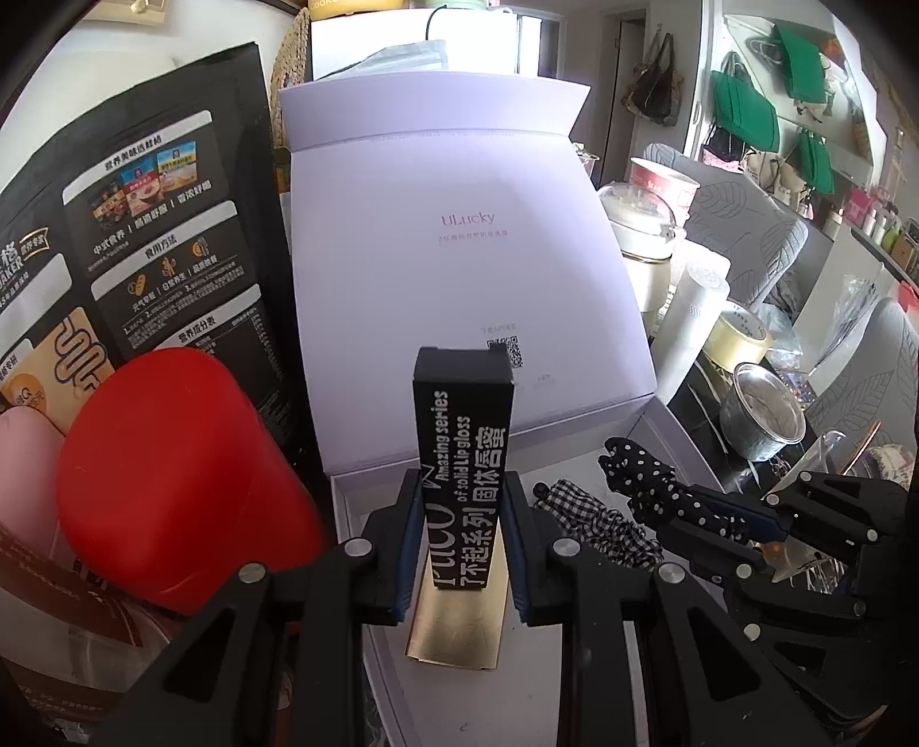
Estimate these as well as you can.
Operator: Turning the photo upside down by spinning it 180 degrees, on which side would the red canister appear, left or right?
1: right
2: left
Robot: 1
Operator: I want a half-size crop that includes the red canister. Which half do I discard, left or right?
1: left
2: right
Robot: 2
